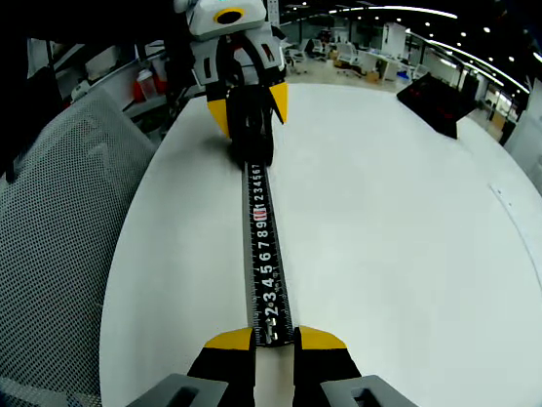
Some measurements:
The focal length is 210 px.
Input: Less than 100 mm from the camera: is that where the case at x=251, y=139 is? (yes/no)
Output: No.
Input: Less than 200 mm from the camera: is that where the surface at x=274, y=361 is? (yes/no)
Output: Yes.
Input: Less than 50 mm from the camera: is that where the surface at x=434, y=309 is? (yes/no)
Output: No.
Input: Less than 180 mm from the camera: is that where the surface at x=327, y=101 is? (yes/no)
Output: No.
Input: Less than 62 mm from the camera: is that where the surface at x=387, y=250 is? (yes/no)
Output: No.
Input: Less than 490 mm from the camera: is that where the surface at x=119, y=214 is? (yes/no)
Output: Yes.
